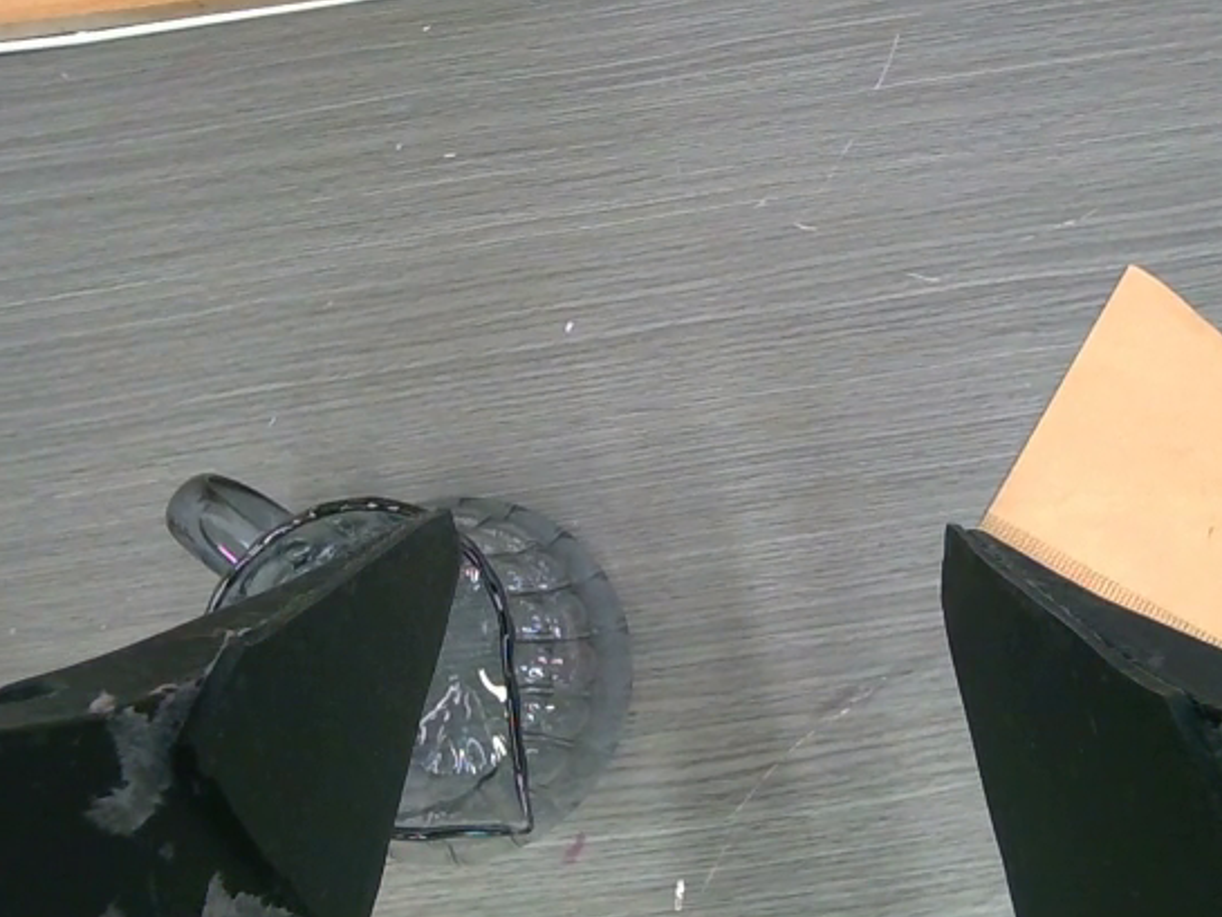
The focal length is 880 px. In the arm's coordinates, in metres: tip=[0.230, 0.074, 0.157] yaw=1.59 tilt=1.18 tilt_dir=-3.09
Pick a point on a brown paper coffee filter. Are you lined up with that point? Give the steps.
Brown paper coffee filter: at (1158, 487)
Going straight down, the gripper lands at: (740, 632)
Error right in the picture ≈ 0.141 m
Error up in the picture ≈ 0.047 m
Picture right, in the arm's axes = (cos(yaw), sin(yaw)) = (cos(1.59), sin(1.59)) = (-0.019, 1.000)
Picture up, in the arm's axes = (-sin(yaw), cos(yaw)) = (-1.000, -0.019)
Move = error right × picture right + error up × picture up = 0.141 × (-0.019, 1.000) + 0.047 × (-1.000, -0.019) = (-0.050, 0.140) m
Target = tip + move = (0.230, 0.074) + (-0.050, 0.140) = (0.180, 0.214) m
Distance to move = √((-0.050)² + 0.140²) = 0.149 m
Lined up (within 0.02 m)? 0.149 ≥ 0.02, so no
